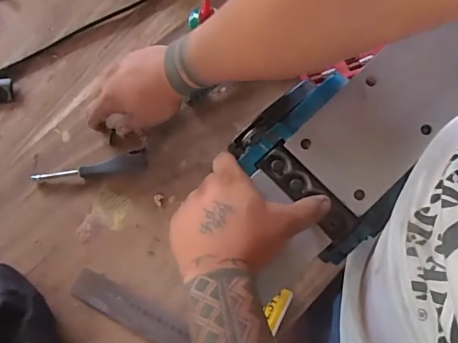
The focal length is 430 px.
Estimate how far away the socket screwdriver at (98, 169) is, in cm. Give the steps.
Opposite edges: (33, 180), (146, 152)
Physical size across the view ≈ 15.5 cm
Apparent size = √((146 - 33)² + (180 - 152)²) = 116 px
Depth = focal length × physical size / apparent size = 430 × 15.5 / 116 = 57.5 cm
